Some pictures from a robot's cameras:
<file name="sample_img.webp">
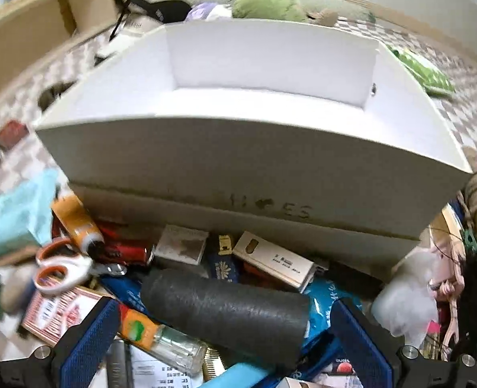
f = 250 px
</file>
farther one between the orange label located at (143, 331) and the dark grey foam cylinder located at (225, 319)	the orange label
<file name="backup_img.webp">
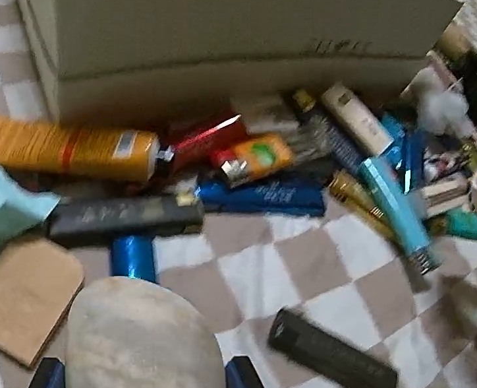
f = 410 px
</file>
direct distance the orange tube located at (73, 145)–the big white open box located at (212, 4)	10 centimetres
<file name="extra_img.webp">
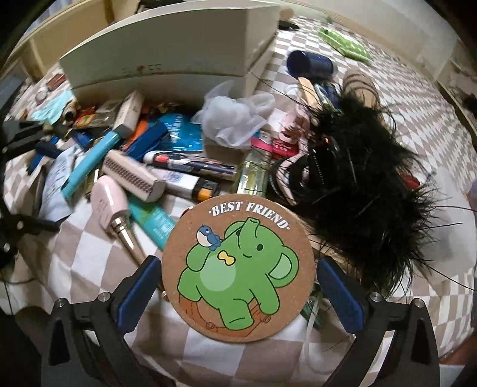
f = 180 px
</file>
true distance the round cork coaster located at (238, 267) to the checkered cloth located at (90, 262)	12 centimetres
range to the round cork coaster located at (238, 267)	11 centimetres
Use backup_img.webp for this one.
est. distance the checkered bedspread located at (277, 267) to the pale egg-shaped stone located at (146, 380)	12 centimetres
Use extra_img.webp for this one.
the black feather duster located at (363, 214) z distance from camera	9 centimetres
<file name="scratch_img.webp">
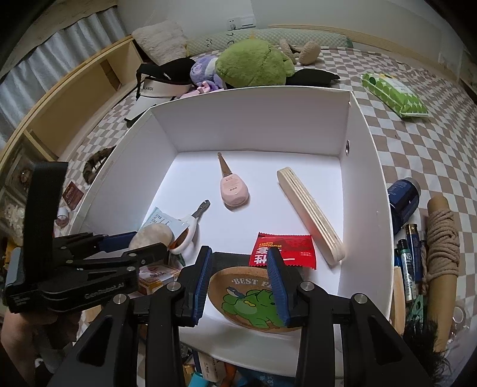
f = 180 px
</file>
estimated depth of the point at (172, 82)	44 centimetres
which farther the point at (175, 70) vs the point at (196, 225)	the point at (175, 70)
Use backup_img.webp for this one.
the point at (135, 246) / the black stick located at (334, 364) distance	11 centimetres
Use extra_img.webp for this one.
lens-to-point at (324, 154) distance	11 centimetres
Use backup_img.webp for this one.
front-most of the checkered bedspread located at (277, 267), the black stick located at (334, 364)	the black stick
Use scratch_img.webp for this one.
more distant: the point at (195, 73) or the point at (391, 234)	the point at (195, 73)
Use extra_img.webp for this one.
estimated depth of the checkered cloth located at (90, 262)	11 centimetres
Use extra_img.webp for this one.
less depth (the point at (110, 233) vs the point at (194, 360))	the point at (194, 360)
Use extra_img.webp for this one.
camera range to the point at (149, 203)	13 centimetres
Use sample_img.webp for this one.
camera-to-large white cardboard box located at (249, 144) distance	12 centimetres
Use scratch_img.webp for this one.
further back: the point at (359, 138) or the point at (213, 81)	the point at (213, 81)
